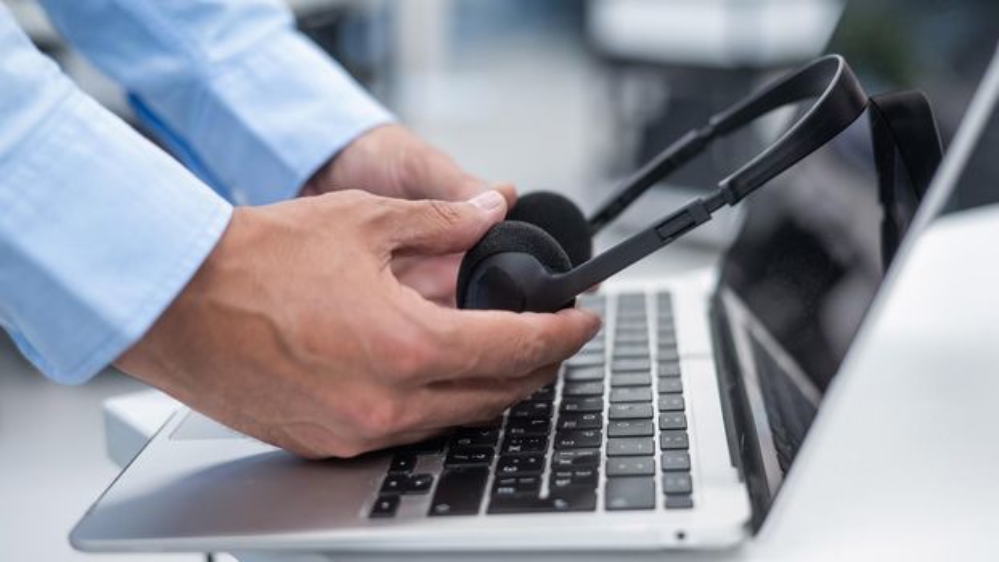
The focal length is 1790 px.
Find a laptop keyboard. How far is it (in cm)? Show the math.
Location: (569, 434)
Edge pixels: (370, 514), (678, 379)
Size in the image = sqrt((678 - 370)^2 + (514 - 379)^2) = 336 px
Real size: about 12.2 cm
Distance = focal length * real size / size in the image = 1790 * 12.2 / 336 = 65.0 cm
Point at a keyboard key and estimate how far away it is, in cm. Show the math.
Location: (546, 503)
Edge pixels: (489, 508), (595, 498)
Size in the image = sqrt((595 - 489)^2 + (508 - 498)^2) = 106 px
Real size: about 3.6 cm
Distance = focal length * real size / size in the image = 1790 * 3.6 / 106 = 60.8 cm
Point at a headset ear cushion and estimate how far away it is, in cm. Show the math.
Location: (511, 244)
Edge pixels: (458, 268), (554, 240)
Size in the image = sqrt((554 - 458)^2 + (268 - 240)^2) = 100 px
Real size: about 3.9 cm
Distance = focal length * real size / size in the image = 1790 * 3.9 / 100 = 69.8 cm
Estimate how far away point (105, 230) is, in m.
0.629
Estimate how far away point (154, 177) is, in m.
0.639
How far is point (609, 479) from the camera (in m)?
0.612
